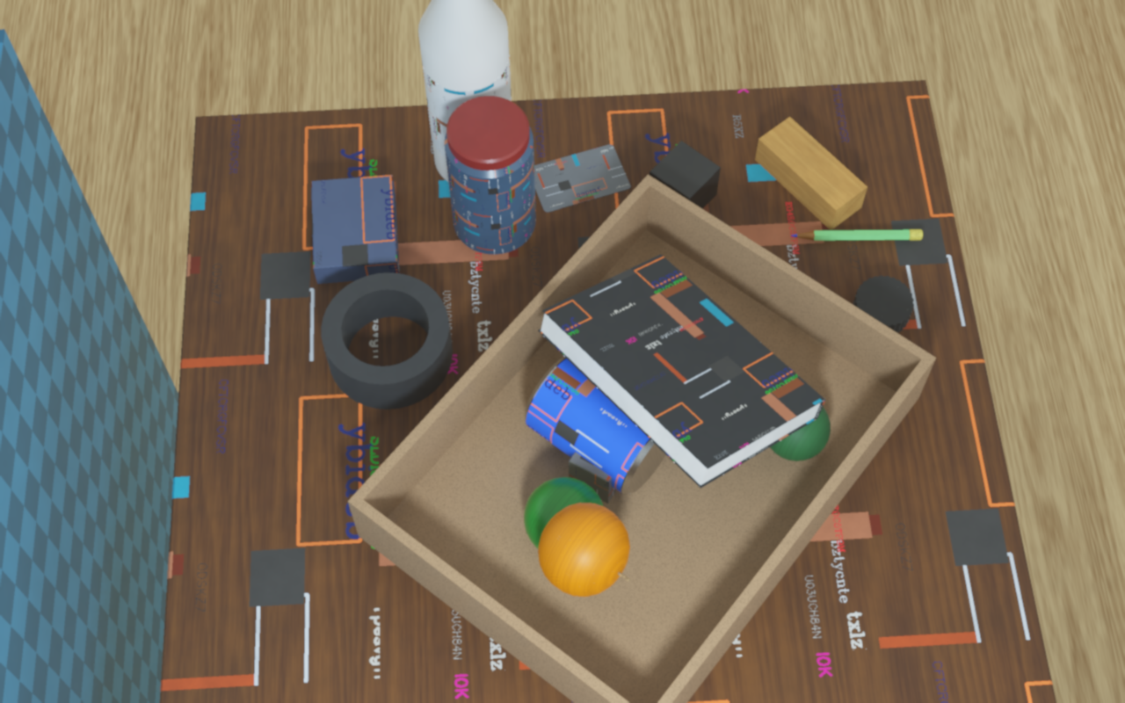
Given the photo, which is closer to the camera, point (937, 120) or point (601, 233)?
point (601, 233)

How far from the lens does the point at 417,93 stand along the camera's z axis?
252.1 cm

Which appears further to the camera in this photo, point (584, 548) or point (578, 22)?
point (578, 22)

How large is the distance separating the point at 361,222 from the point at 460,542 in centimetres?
31.8

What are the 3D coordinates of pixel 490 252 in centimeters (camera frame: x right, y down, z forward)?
(-6.6, -9.0, 145.9)

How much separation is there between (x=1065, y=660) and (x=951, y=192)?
735mm

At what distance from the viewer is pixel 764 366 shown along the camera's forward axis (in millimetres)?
1315

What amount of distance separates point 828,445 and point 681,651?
0.740 ft

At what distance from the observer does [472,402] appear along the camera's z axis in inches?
53.33

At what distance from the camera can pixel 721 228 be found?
1.393m

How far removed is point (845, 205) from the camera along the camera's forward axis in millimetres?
1458

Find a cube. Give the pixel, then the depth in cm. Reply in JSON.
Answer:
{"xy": [688, 174], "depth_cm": 145.5}

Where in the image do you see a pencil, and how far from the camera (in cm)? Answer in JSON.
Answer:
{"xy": [861, 235], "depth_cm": 146.6}

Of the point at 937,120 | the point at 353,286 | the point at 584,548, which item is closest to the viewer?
the point at 584,548

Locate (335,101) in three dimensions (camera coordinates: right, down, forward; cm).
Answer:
(-35.8, -39.4, 251.4)

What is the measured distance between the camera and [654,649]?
1.287m

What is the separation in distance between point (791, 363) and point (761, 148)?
21.8 cm

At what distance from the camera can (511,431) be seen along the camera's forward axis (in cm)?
138.0

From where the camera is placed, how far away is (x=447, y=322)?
1.380 metres
